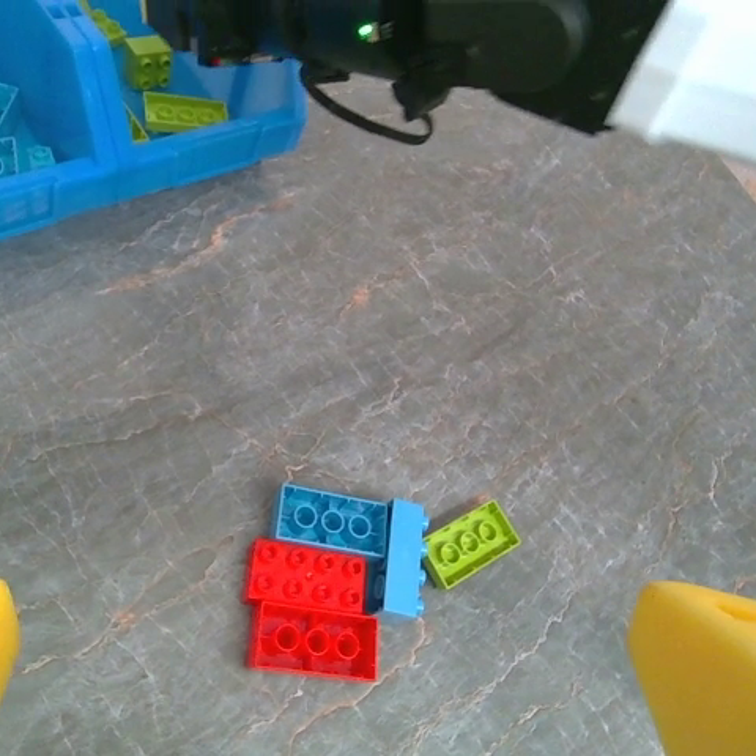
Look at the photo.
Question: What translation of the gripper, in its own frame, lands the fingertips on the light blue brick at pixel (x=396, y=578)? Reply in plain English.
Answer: Measured from the fingertips in the end effector's frame, the light blue brick at pixel (x=396, y=578) lies 4.0 cm to the right, 16.9 cm down and 18.4 cm forward.

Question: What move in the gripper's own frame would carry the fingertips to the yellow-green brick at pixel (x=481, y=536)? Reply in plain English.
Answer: It's 9.9 cm to the right, 18.2 cm down and 23.4 cm forward.

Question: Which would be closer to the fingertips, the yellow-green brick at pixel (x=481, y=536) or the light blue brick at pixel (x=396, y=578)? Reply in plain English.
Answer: The light blue brick — that one's closer.

